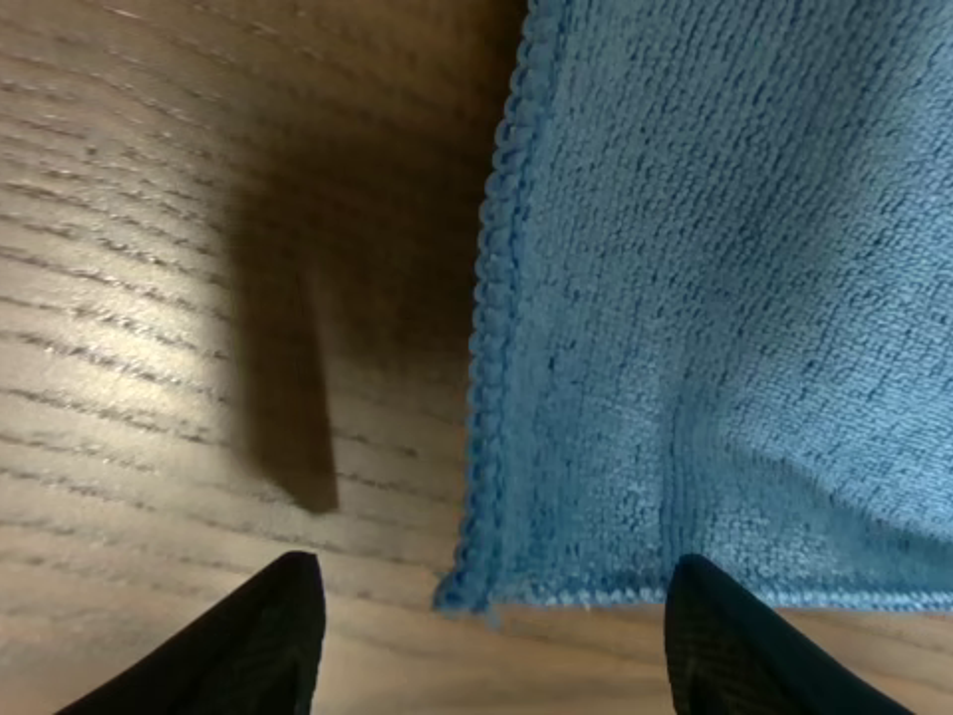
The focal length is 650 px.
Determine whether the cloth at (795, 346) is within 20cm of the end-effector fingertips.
yes
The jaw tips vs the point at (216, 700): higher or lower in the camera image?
higher
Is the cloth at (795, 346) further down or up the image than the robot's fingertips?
up
